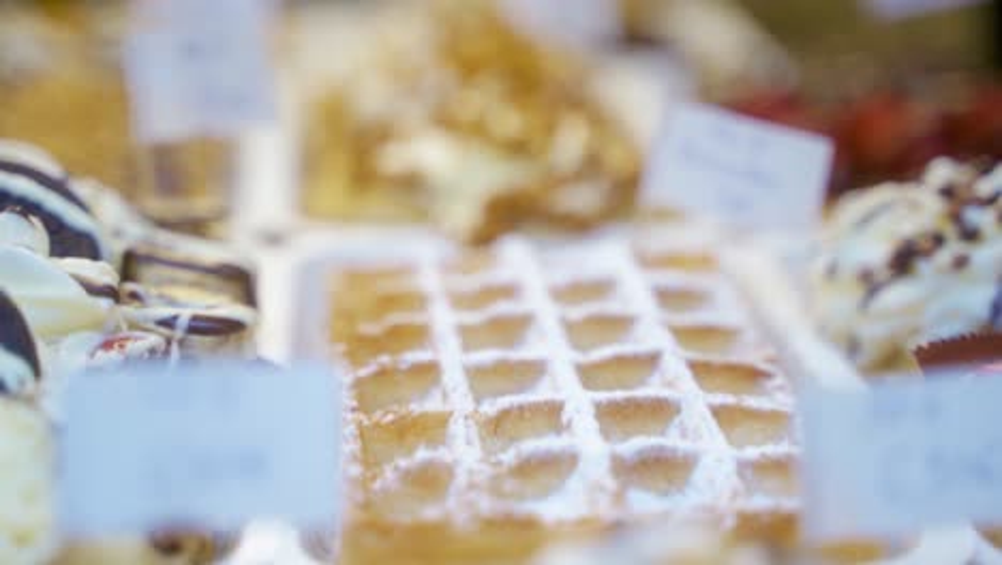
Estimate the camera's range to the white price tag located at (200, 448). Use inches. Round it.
approx. 19 in

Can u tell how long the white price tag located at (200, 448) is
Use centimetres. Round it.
approx. 7 cm

